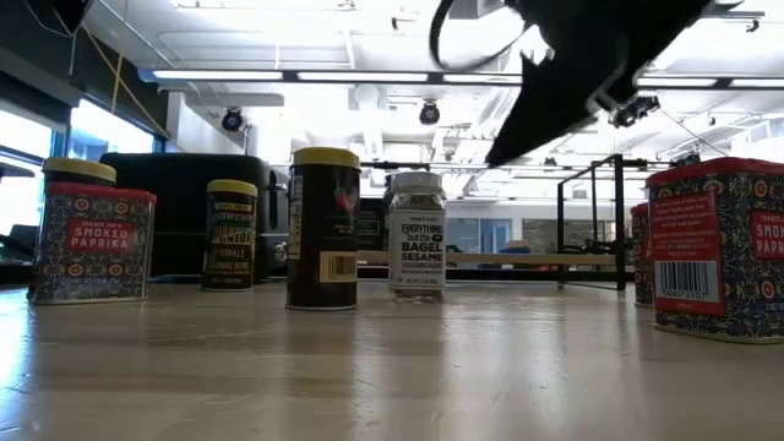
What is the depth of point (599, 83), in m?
0.171
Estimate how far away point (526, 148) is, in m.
0.266
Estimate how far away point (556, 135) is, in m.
0.249
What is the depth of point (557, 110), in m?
0.248
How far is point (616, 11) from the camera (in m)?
0.216
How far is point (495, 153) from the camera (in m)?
0.282
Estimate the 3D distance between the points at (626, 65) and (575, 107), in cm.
5.8
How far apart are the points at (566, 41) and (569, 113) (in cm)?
7.5
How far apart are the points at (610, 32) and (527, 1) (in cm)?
3.8
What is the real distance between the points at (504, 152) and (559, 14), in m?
0.112
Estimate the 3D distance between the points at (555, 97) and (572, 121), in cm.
2.1
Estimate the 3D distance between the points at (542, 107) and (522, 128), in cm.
1.7
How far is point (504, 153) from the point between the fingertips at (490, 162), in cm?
1.6
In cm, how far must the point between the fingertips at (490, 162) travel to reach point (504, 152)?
1.7
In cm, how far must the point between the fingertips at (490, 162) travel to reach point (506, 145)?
2.1
